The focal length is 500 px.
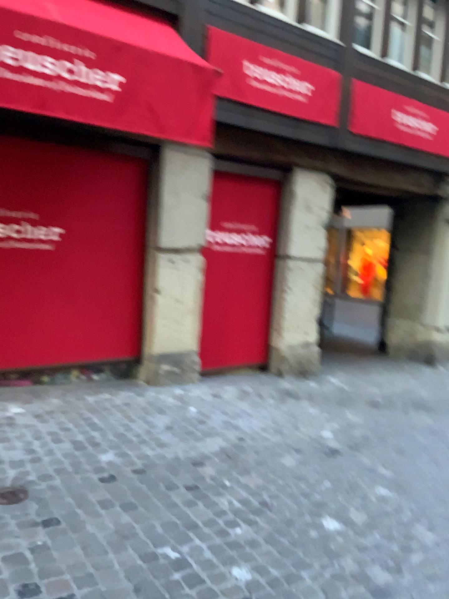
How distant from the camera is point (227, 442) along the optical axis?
3500 mm

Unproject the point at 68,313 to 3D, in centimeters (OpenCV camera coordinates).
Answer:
(-134, 18, 430)

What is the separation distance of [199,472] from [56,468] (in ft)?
2.66

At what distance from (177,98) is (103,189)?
3.78 feet

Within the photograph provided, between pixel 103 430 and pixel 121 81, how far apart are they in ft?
7.67

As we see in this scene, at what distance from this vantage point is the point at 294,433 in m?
3.86

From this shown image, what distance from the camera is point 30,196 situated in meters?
3.97

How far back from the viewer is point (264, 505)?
2684mm

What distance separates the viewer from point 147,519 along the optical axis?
2416mm

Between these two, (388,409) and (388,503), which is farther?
(388,409)

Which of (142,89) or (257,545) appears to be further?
(142,89)

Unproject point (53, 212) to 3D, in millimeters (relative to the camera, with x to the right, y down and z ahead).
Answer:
(-1394, -656, 4121)

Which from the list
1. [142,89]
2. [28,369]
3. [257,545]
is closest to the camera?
[257,545]

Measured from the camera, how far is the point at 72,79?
10.2 ft

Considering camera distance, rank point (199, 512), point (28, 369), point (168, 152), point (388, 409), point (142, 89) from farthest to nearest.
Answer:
point (388, 409)
point (168, 152)
point (28, 369)
point (142, 89)
point (199, 512)

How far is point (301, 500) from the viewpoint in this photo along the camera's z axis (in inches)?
110

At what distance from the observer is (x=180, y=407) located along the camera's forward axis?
13.5ft

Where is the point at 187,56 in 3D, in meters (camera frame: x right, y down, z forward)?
(-0.28, -1.81, 3.84)

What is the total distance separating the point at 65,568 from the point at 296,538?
42.1 inches

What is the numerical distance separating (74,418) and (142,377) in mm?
1087

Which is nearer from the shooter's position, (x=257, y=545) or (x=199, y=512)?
(x=257, y=545)

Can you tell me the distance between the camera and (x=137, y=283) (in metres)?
4.62

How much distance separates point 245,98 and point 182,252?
5.11ft
